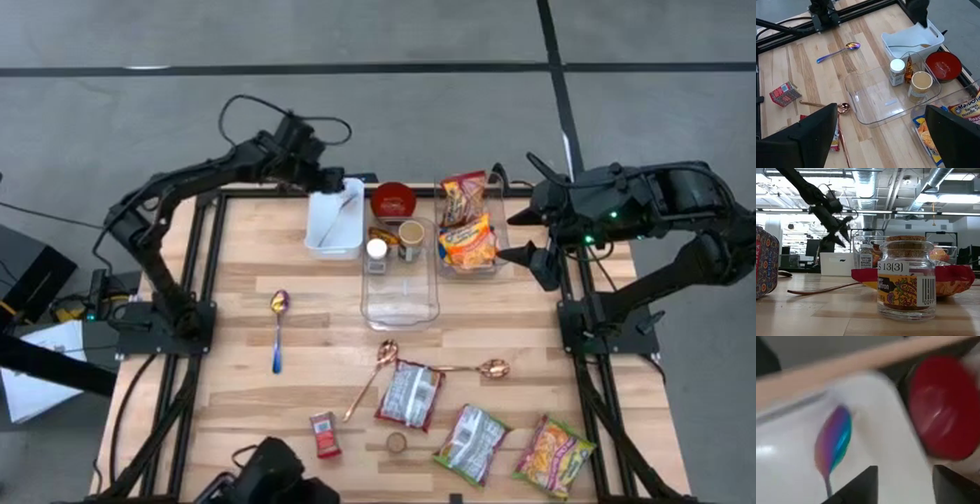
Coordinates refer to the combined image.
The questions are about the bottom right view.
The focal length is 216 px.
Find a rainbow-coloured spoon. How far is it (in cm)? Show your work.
Position in the image: (834, 443)
Endpoints: (815, 443), (845, 454)
Apparent span = √((845 - 815)² + (454 - 443)²) = 32 px
Physical span ≈ 2.9 cm
Depth = focal length · physical span / apparent span = 216 · 2.9 / 32 = 19.6 cm
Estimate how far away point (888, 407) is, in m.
0.176
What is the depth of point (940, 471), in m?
0.096
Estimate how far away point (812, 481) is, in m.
0.190
